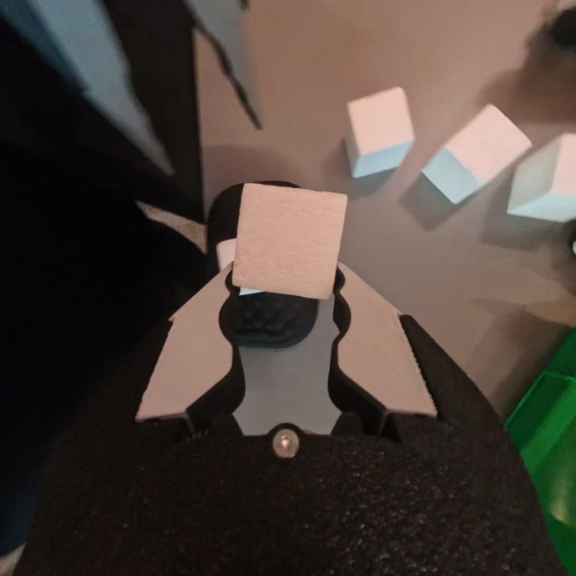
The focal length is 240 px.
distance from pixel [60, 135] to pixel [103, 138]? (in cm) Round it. about 3 centimetres
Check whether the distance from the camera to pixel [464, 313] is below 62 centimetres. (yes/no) yes
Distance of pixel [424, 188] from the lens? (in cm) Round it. about 26 centimetres
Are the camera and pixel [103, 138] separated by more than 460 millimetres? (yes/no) no
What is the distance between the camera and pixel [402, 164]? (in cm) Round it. about 26 centimetres
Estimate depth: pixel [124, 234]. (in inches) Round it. about 9 inches
